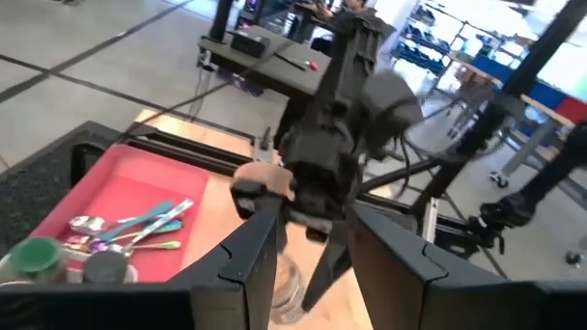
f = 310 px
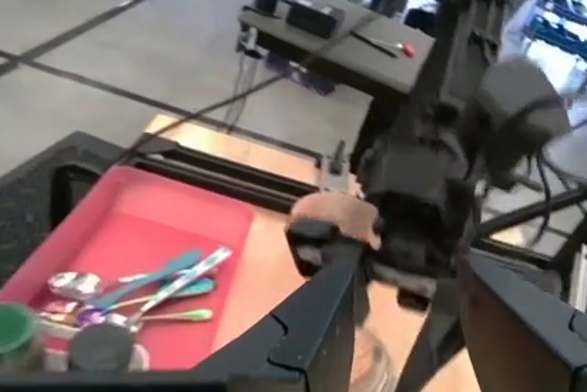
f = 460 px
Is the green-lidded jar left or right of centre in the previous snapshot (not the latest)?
left
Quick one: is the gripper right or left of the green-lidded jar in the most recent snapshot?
right
